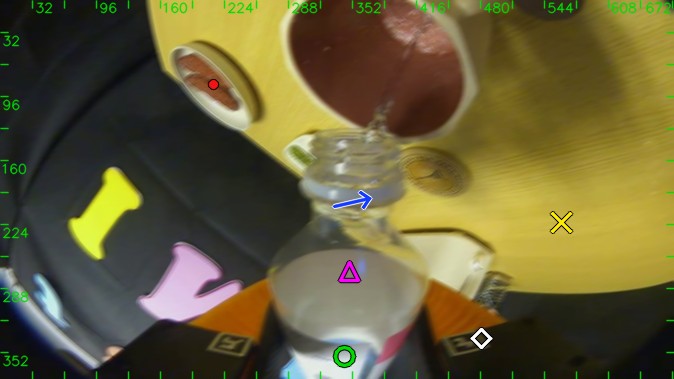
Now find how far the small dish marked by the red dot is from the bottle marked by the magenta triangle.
40.7 centimetres
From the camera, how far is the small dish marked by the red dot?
35.7 centimetres
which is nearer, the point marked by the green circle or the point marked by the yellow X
the point marked by the green circle
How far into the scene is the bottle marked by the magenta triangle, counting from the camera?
8.6 centimetres
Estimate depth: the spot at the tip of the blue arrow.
8.2 centimetres
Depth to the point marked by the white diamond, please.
6.4 centimetres
